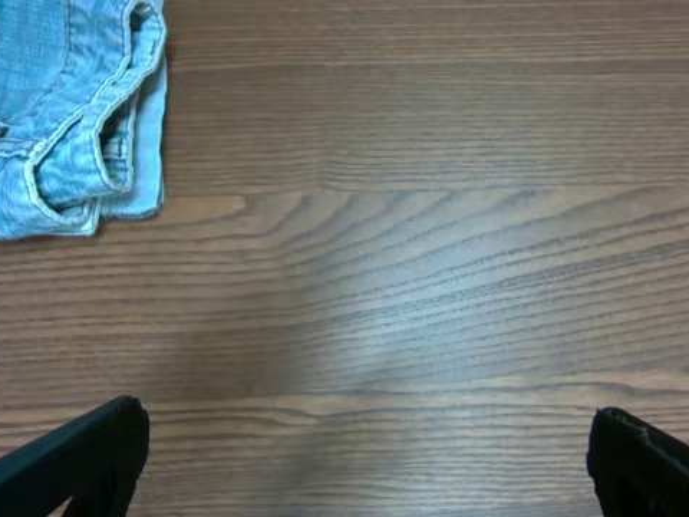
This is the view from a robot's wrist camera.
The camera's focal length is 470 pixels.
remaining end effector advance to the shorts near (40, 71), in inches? Approx. 8.7 inches.
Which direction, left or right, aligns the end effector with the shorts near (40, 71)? Left.
